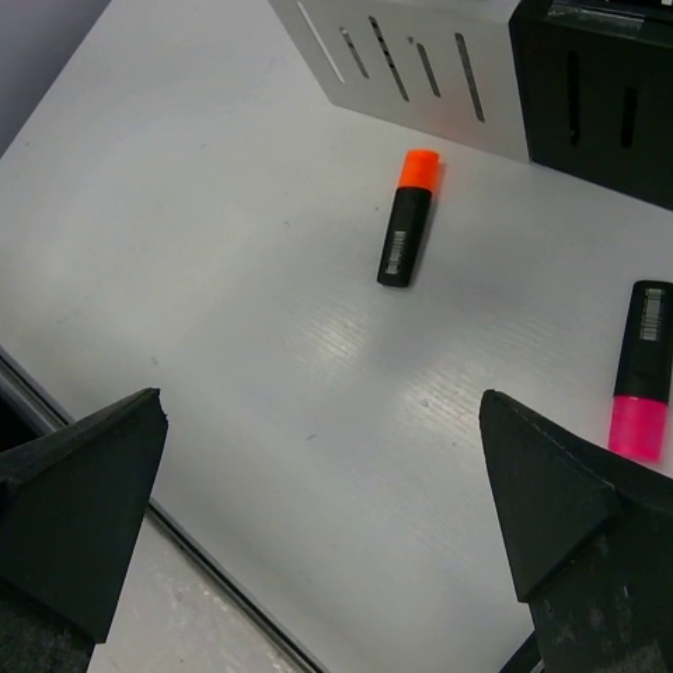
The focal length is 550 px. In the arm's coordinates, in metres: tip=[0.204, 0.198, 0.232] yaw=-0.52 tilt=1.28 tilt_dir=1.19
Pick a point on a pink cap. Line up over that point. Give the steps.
Pink cap: at (640, 419)
Spot straight below the gripper: (476, 486)
Offset right in the picture ≈ 0.093 m
Offset up in the picture ≈ 0.030 m
Picture right, in the arm's axes = (cos(yaw), sin(yaw)) = (cos(-0.52), sin(-0.52)) = (0.868, -0.497)
Picture up, in the arm's axes = (-sin(yaw), cos(yaw)) = (0.497, 0.868)
Move = offset right × picture right + offset up × picture up = 0.093 × (0.868, -0.497) + 0.030 × (0.497, 0.868) = (0.096, -0.020) m
Target = tip + move = (0.204, 0.198) + (0.096, -0.020) = (0.300, 0.178) m
Distance to move = √(0.096² + (-0.020)²) = 0.098 m
Lined up before the move (within 0.02 m)? 0.098 ≥ 0.02, so no
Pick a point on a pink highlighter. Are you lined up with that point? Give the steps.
Pink highlighter: at (648, 342)
Spot straight below the gripper: (476, 486)
Offset right in the picture ≈ 0.105 m
Offset up in the picture ≈ 0.073 m
Picture right, in the arm's axes = (cos(yaw), sin(yaw)) = (cos(-0.52), sin(-0.52)) = (0.868, -0.497)
Picture up, in the arm's axes = (-sin(yaw), cos(yaw)) = (0.497, 0.868)
Move = offset right × picture right + offset up × picture up = 0.105 × (0.868, -0.497) + 0.073 × (0.497, 0.868) = (0.127, 0.011) m
Target = tip + move = (0.204, 0.198) + (0.127, 0.011) = (0.331, 0.209) m
Distance to move = √(0.127² + 0.011²) = 0.127 m
Lined up (within 0.02 m)? 0.127 ≥ 0.02, so no
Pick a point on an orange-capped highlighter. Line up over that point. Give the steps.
Orange-capped highlighter: at (418, 178)
Spot straight below the gripper: (476, 486)
Offset right in the picture ≈ -0.020 m
Offset up in the picture ≈ 0.216 m
Picture right, in the arm's axes = (cos(yaw), sin(yaw)) = (cos(-0.52), sin(-0.52)) = (0.868, -0.497)
Picture up, in the arm's axes = (-sin(yaw), cos(yaw)) = (0.497, 0.868)
Move = offset right × picture right + offset up × picture up = -0.020 × (0.868, -0.497) + 0.216 × (0.497, 0.868) = (0.090, 0.197) m
Target = tip + move = (0.204, 0.198) + (0.090, 0.197) = (0.294, 0.395) m
Distance to move = √(0.090² + 0.197²) = 0.217 m
Lined up before the move (within 0.02 m)? 0.217 ≥ 0.02, so no
